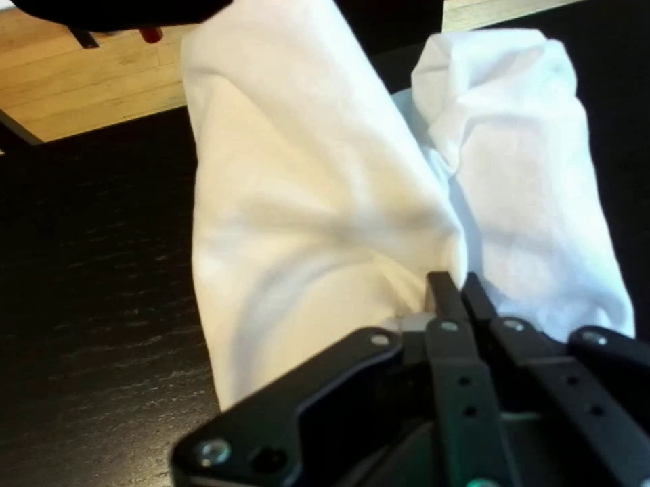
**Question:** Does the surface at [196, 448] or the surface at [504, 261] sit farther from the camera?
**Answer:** surface at [504, 261]

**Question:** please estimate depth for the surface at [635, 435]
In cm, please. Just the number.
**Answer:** 7.6

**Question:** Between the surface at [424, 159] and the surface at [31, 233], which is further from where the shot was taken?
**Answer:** surface at [31, 233]

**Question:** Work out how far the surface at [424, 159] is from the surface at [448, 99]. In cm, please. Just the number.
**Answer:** 2.9

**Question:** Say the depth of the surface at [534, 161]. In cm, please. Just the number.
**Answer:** 17.0

